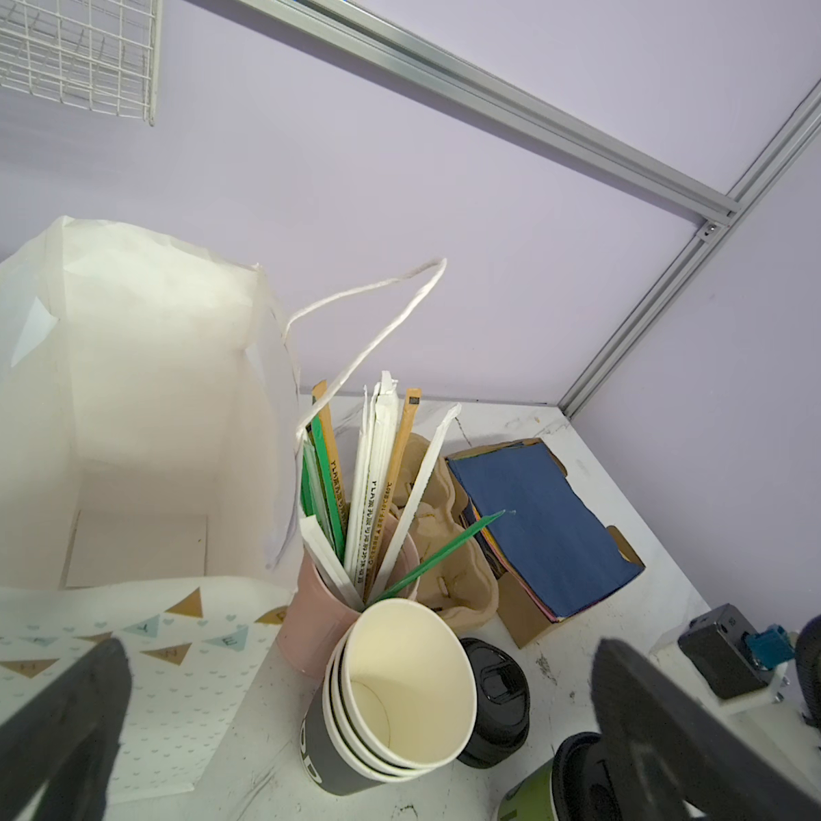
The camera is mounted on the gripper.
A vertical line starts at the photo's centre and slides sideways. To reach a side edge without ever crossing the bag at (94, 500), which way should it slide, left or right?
Right
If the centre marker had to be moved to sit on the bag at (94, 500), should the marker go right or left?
Left
